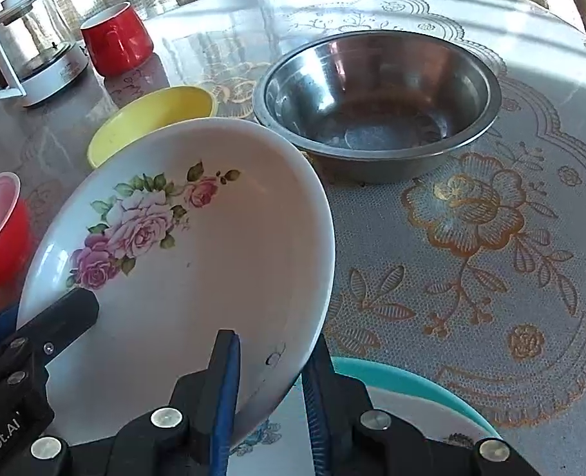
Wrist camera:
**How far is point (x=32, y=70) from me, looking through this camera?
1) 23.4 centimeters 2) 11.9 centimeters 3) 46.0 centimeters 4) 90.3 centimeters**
3)

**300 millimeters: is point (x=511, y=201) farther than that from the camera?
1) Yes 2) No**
2)

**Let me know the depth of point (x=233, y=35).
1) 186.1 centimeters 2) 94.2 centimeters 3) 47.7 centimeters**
3)

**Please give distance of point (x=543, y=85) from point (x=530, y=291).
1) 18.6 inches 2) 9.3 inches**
2)

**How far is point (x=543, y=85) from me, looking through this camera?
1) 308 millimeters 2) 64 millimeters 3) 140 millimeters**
1)

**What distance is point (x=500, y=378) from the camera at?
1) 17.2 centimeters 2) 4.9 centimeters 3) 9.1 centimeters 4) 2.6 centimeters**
1)

